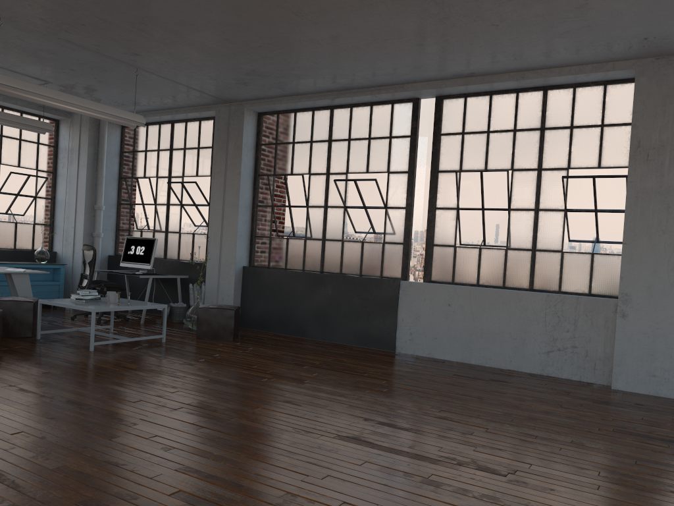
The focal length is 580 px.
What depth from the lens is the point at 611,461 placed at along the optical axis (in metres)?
3.60

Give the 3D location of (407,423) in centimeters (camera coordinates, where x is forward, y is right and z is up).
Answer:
(413, 50, -109)

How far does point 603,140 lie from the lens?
618 cm

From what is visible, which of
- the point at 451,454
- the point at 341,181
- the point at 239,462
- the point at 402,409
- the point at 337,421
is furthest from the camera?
the point at 341,181

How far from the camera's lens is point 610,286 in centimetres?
613

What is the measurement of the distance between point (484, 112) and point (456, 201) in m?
1.08

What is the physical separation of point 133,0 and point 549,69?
4169 millimetres

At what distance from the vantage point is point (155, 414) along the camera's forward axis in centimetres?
398

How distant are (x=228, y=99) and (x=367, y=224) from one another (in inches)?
106

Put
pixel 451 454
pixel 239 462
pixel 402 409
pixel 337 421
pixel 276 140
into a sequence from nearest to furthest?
pixel 239 462
pixel 451 454
pixel 337 421
pixel 402 409
pixel 276 140

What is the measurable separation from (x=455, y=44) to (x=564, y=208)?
2.14 metres

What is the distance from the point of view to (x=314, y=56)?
625cm

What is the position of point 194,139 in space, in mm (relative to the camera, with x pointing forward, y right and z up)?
(9303, -2272, 2070)

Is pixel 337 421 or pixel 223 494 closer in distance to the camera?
pixel 223 494

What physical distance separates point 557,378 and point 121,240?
24.6ft

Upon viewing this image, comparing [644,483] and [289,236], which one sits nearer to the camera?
[644,483]

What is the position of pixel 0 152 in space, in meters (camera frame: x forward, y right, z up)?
(9.27, -5.35, 1.85)

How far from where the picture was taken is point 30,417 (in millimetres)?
3725

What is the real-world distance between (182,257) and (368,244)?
3.40 metres

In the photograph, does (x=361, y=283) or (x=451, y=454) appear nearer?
(x=451, y=454)

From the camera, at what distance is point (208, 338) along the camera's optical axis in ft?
23.9

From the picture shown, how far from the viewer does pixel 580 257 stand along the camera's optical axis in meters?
6.29

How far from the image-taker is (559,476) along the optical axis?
329 centimetres
